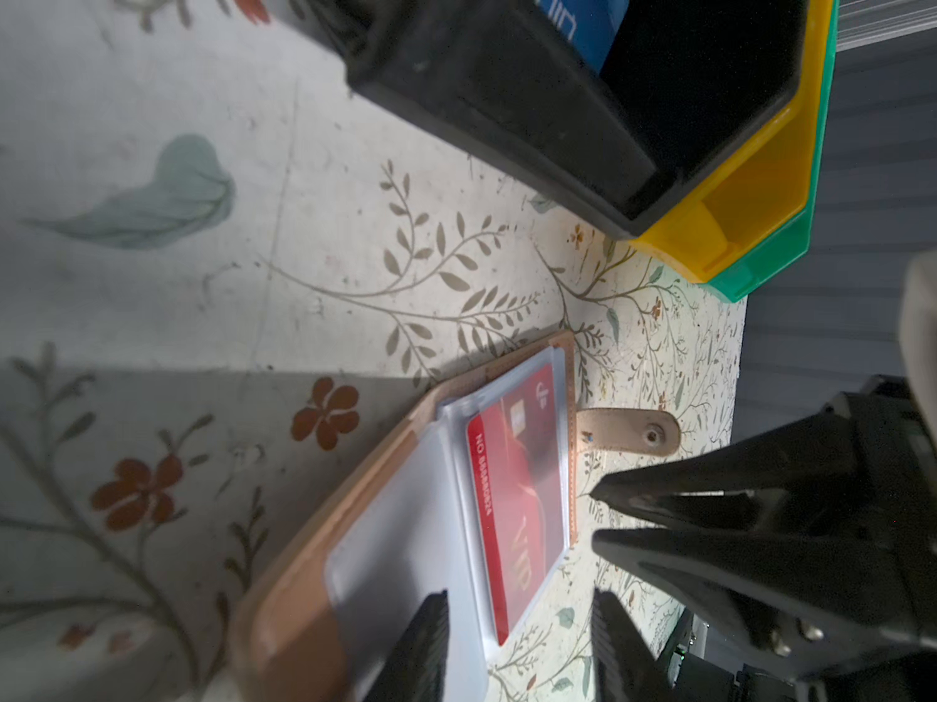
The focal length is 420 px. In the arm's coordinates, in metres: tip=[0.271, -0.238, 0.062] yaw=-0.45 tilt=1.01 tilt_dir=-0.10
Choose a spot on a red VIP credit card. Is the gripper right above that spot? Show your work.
Red VIP credit card: at (511, 431)
Going straight down, the gripper lands at: (420, 566)
Offset right in the picture ≈ 0.043 m
Offset up in the picture ≈ 0.024 m
Picture right, in the arm's axes = (cos(yaw), sin(yaw)) = (cos(-0.45), sin(-0.45)) = (0.900, -0.435)
Picture up, in the arm's axes = (-sin(yaw), cos(yaw)) = (0.435, 0.900)
Move = offset right · picture right + offset up · picture up = 0.043 · (0.900, -0.435) + 0.024 · (0.435, 0.900) = (0.049, 0.003) m
Goal = tip + move = (0.271, -0.238) + (0.049, 0.003) = (0.320, -0.235) m
Length of the move = √(0.049² + 0.003²) = 0.049 m
Lined up (within 0.02 m)? 0.049 ≥ 0.02, so no
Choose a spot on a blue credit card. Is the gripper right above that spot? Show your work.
Blue credit card: at (590, 37)
Going straight down, the gripper lands at: (420, 566)
Offset right in the picture ≈ 0.071 m
Offset up in the picture ≈ 0.144 m
Picture right, in the arm's axes = (cos(yaw), sin(yaw)) = (cos(-0.45), sin(-0.45)) = (0.900, -0.435)
Picture up, in the arm's axes = (-sin(yaw), cos(yaw)) = (0.435, 0.900)
Move = offset right · picture right + offset up · picture up = 0.071 · (0.900, -0.435) + 0.144 · (0.435, 0.900) = (0.127, 0.099) m
Goal = tip + move = (0.271, -0.238) + (0.127, 0.099) = (0.398, -0.139) m
Length of the move = √(0.127² + 0.099²) = 0.161 m
Lined up (within 0.02 m)? 0.161 ≥ 0.02, so no
